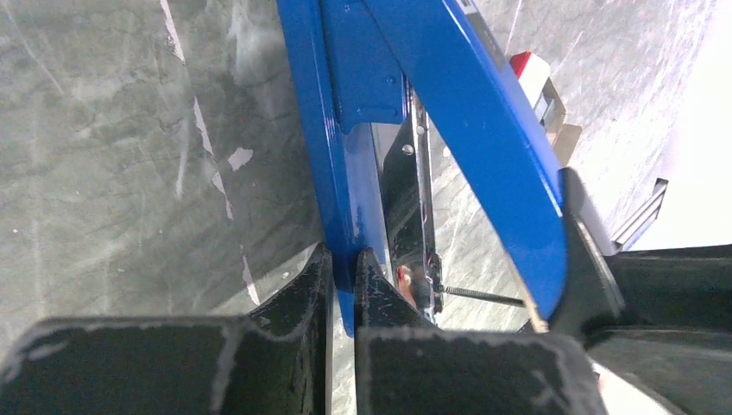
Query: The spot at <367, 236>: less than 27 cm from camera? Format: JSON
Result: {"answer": true}
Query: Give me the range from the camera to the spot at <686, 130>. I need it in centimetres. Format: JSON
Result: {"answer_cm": 54}
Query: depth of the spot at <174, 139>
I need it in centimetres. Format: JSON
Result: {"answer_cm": 11}
